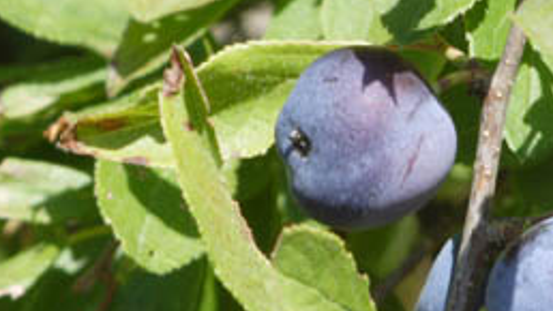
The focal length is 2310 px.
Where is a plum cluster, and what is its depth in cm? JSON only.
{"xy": [528, 305], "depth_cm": 25.6}
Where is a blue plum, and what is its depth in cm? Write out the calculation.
Location: (363, 138)
Edges: (337, 50), (389, 221)
Size in the image = √((389 - 337)² + (221 - 50)²) = 179 px
True size ≈ 2.0 cm
Depth = focal length · true size / size in the image = 2310 · 2.0 / 179 = 25.8 cm
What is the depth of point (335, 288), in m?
0.261
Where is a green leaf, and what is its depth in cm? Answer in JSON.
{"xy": [219, 209], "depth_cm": 24.9}
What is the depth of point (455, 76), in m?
0.280
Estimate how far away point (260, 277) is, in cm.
25.3
